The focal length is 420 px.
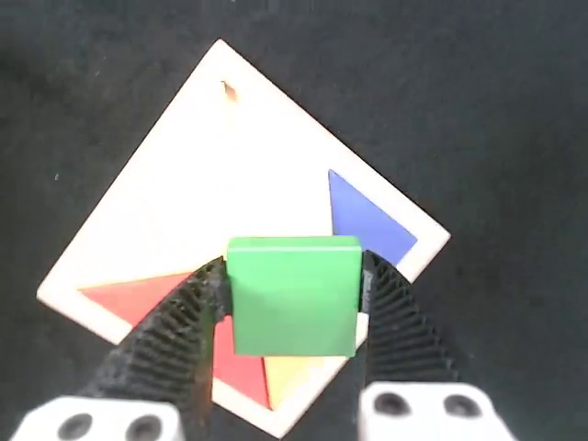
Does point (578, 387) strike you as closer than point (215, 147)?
No

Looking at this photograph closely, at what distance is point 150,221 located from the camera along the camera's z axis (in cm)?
16.5

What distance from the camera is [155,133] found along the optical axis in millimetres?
157

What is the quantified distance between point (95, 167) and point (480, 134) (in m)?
0.156

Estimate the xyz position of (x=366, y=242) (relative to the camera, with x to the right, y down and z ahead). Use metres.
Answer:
(0.033, 0.012, 0.176)

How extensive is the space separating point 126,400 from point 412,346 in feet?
0.196

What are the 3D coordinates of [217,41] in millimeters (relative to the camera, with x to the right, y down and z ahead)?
(-26, -64, 154)

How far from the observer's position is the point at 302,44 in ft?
0.524

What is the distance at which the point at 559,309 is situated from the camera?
201 millimetres

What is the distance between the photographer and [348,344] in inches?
5.25

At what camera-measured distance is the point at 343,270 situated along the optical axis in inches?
4.92

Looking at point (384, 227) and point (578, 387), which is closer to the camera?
point (384, 227)

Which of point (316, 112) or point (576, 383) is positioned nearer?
point (316, 112)

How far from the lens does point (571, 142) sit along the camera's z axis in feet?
0.601

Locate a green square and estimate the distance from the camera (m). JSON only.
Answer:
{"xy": [294, 299], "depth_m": 0.128}

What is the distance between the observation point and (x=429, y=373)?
0.279ft

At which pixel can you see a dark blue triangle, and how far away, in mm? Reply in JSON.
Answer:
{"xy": [366, 215], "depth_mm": 174}

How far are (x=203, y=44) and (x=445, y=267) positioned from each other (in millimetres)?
138

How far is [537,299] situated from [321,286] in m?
0.131
